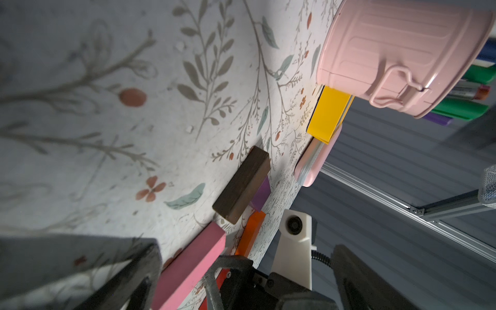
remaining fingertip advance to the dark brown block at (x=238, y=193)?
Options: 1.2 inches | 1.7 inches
1.7 inches
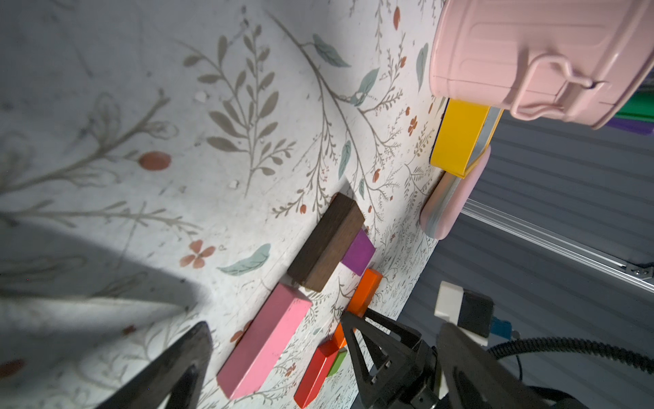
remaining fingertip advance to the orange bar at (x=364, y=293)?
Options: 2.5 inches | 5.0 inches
5.0 inches
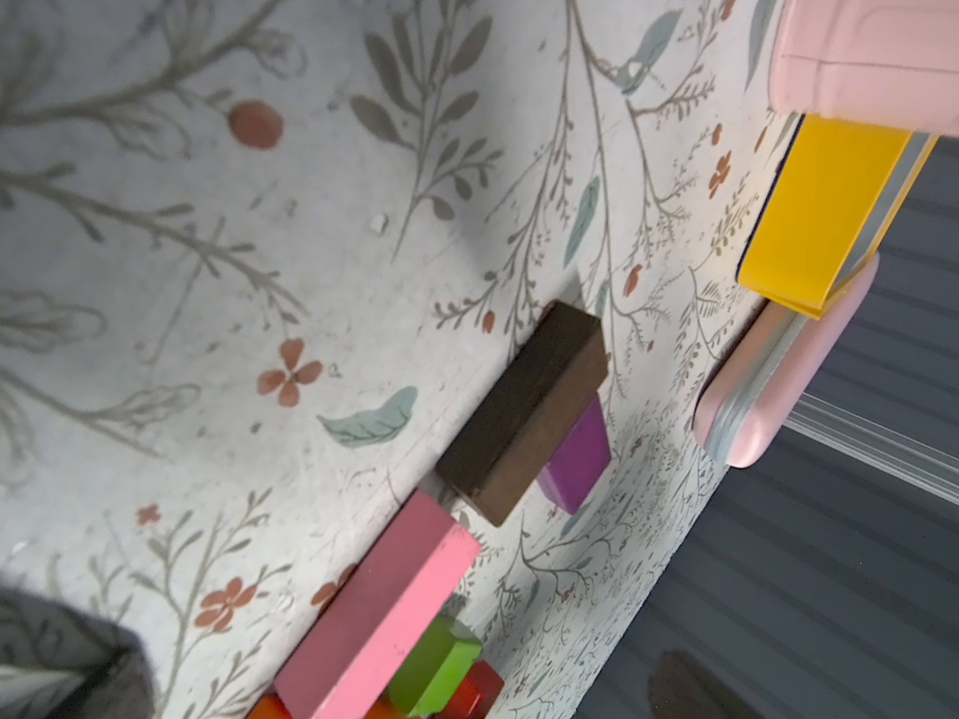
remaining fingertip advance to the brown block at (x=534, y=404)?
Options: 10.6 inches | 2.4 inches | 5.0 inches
2.4 inches
